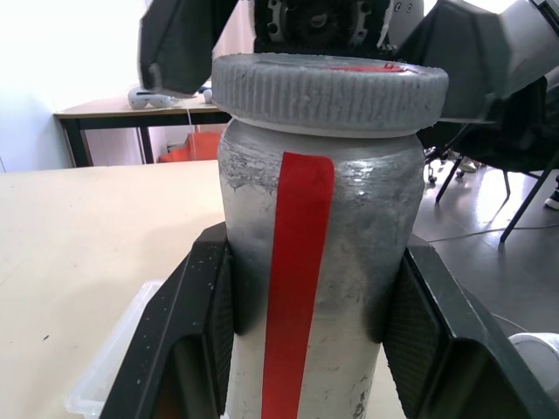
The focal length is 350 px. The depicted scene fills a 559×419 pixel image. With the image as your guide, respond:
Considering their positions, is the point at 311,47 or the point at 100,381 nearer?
the point at 311,47

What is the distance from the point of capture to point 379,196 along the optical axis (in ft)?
0.206

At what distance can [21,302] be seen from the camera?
300 millimetres

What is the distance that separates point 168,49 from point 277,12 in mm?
79

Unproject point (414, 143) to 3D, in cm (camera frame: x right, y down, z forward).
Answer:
(2.6, -1.3, 6.7)

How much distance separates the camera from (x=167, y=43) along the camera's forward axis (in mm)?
78

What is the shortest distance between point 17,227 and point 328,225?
50.4 centimetres

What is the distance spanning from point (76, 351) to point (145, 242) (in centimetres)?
16.0

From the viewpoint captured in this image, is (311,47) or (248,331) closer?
(248,331)

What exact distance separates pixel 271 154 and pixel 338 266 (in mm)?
25

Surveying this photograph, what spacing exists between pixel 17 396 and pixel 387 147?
0.890 feet

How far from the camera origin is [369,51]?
14.2cm

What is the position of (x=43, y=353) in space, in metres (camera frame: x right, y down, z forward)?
(-0.171, 0.105, 0.245)

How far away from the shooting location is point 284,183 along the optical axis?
0.062 metres

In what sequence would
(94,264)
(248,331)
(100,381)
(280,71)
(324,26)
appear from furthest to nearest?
(94,264)
(100,381)
(324,26)
(248,331)
(280,71)

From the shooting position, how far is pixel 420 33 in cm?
11.3

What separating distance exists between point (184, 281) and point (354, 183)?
0.038 meters

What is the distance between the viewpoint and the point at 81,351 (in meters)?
0.247

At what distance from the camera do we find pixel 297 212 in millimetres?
63

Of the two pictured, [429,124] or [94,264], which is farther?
[94,264]

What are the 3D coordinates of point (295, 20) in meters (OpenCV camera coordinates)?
(0.007, -0.078, 0.141)

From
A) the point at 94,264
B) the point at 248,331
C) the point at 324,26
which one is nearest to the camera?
the point at 248,331

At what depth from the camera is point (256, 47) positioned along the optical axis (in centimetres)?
15.3
